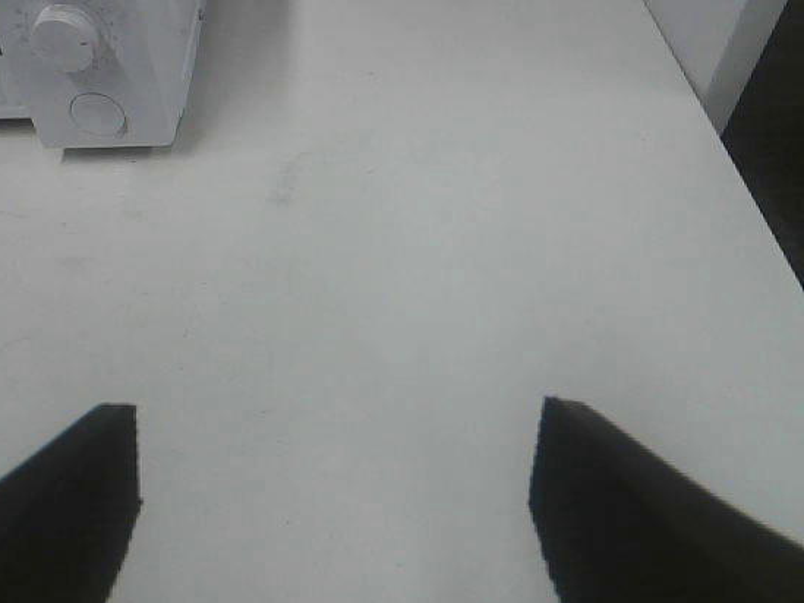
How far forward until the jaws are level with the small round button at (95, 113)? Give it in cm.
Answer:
39.9 cm
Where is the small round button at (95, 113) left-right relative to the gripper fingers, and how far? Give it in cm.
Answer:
left 15.3 cm
